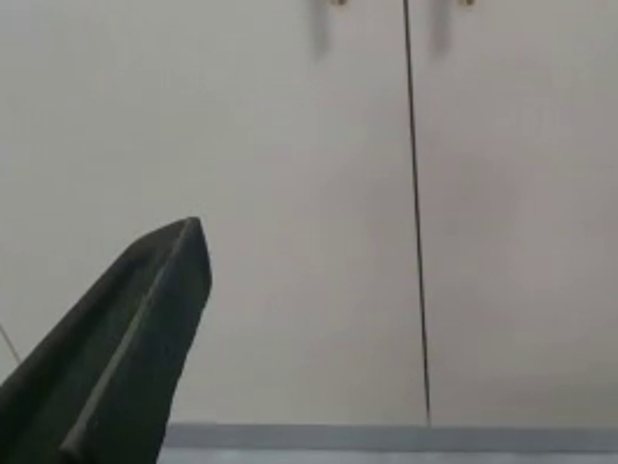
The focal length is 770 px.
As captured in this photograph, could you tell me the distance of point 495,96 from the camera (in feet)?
1.791

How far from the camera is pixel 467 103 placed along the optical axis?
1.812 ft

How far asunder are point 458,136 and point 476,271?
0.137m

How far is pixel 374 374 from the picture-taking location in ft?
2.457

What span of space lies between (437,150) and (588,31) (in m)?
0.142

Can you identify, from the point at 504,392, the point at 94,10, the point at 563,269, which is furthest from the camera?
the point at 504,392

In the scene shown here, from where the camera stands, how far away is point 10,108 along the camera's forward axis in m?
0.619

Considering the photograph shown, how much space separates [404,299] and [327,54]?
0.783 feet

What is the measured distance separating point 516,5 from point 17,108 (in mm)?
376

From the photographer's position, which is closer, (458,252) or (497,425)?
(458,252)

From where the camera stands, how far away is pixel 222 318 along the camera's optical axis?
28.55 inches

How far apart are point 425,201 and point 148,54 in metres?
0.232

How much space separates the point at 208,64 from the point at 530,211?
27.0cm

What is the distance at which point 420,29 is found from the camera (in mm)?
524

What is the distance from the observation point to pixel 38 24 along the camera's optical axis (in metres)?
0.573

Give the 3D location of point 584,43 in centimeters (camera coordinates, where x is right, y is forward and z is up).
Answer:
(18.9, 50.8, 13.1)

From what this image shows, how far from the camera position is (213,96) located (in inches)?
23.00

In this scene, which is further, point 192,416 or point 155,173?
point 192,416

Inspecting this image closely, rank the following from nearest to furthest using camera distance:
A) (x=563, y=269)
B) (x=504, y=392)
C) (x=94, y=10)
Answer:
(x=94, y=10), (x=563, y=269), (x=504, y=392)

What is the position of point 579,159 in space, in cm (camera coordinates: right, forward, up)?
(20.8, 56.4, 5.6)

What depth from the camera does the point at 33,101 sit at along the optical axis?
613mm

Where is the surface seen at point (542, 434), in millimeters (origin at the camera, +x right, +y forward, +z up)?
(267, 835, -234)
